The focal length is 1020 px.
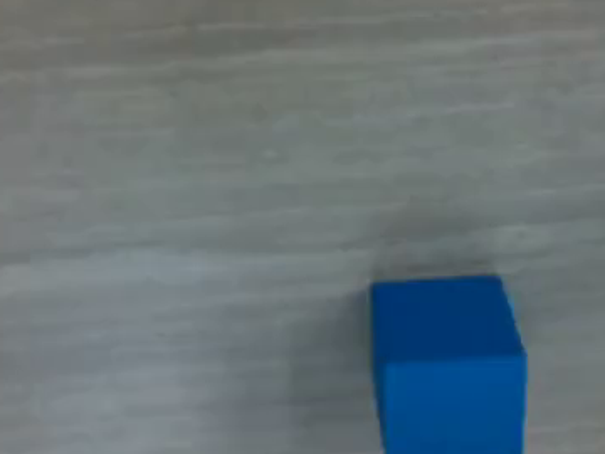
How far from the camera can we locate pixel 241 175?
0.619 feet

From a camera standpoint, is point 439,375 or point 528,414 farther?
point 528,414

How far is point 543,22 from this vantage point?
0.175 metres

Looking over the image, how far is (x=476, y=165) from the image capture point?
0.189 m

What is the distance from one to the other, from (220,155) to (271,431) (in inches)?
2.62

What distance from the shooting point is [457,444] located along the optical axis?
189mm

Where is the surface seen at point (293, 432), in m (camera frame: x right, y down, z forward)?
(-0.002, 0.044, 0.221)

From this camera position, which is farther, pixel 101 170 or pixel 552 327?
pixel 552 327

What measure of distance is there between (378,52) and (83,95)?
0.052 m

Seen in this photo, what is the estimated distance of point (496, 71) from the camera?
0.180 meters

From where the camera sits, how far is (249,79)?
179 mm

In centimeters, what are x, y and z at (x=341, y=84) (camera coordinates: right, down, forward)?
(0.7, -2.5, 18.0)

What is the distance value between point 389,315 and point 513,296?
0.092ft

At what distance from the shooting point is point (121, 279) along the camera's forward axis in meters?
0.200

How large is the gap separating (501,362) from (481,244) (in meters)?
0.026

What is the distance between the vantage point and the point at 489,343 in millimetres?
184

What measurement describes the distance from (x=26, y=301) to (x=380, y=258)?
0.228 feet

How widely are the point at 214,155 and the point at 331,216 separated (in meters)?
0.025

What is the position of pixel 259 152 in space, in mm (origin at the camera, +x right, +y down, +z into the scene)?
(-8, -14, 186)

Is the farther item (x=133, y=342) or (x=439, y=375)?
(x=133, y=342)

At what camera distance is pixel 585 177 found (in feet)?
0.627
